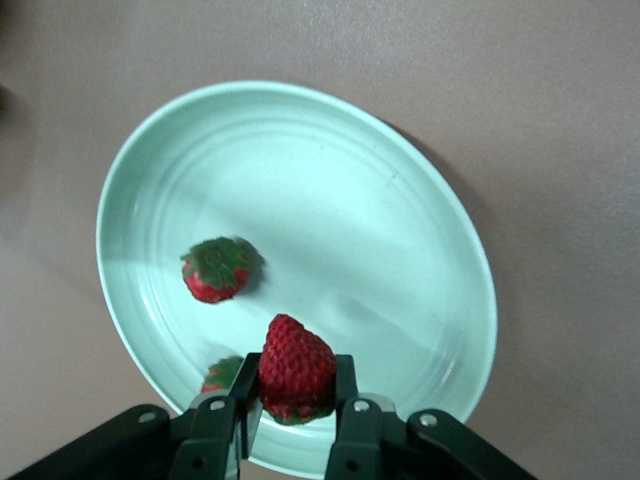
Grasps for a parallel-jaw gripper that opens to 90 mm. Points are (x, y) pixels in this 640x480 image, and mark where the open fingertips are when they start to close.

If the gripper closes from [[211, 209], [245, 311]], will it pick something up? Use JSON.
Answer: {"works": true}

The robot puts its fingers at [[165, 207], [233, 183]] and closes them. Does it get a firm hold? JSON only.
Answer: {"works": false, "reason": "misses"}

